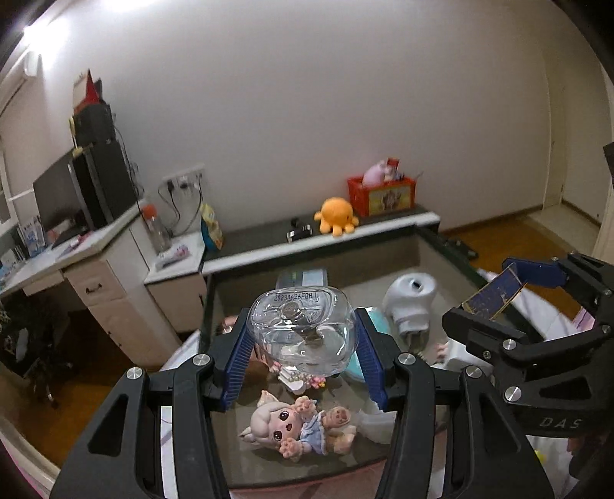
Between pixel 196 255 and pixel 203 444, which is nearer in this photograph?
pixel 203 444

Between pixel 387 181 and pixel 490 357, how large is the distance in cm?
120.5

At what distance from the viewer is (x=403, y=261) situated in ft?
0.986

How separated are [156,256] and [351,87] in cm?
134.0

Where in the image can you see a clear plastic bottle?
(301, 334)

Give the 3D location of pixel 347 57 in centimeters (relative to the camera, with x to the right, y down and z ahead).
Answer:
(24.0, -101.3, 90.1)

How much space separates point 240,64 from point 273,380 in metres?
1.239

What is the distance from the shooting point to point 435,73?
973 mm

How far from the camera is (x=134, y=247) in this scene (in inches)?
34.76

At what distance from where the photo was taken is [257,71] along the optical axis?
88.0cm

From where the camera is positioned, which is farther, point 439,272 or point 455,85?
point 455,85

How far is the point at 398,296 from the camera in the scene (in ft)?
0.651

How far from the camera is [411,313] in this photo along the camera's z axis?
0.194 metres

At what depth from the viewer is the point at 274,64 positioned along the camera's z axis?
875 mm

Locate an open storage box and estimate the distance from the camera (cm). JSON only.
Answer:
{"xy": [441, 246], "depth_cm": 24.6}

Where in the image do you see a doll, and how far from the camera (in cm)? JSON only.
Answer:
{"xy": [296, 426], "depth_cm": 12.4}

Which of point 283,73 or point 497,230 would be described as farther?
point 497,230

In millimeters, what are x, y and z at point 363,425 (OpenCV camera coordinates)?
(41, 113, 121)

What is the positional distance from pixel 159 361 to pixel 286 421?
3.896 ft

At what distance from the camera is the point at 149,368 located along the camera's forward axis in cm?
97.5
